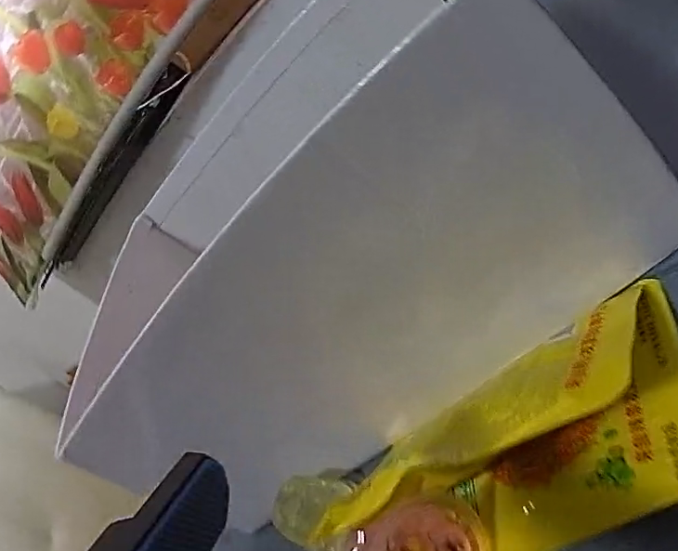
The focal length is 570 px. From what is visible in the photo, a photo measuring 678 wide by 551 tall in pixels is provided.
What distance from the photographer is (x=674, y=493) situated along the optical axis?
0.118 m

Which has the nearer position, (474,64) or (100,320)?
(474,64)

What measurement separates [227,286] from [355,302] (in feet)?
0.137

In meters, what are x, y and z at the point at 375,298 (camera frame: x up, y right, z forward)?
(-0.008, 0.012, 0.186)

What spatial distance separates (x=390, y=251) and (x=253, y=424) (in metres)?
0.103

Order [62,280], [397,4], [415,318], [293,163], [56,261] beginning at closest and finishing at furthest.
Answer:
[293,163] < [415,318] < [397,4] < [56,261] < [62,280]

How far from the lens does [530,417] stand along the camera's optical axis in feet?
0.436

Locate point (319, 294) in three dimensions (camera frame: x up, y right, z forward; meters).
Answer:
(-0.006, -0.006, 0.183)

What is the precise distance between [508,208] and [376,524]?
0.098 metres

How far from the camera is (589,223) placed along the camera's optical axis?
167mm

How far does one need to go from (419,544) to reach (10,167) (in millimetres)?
749

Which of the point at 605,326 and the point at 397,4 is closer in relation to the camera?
the point at 605,326

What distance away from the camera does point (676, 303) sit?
164mm

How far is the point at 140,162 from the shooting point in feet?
2.332

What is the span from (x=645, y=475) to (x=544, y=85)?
0.351 feet

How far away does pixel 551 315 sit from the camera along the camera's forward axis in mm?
194

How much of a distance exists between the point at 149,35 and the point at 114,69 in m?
0.062

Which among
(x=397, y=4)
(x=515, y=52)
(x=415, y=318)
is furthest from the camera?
(x=397, y=4)

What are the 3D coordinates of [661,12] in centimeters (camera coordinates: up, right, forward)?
(14.1, 16.0, 24.0)

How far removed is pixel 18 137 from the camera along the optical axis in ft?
2.099

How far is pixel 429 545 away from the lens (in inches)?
5.69

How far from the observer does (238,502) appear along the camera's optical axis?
27.6 centimetres

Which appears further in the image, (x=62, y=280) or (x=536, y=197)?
(x=62, y=280)
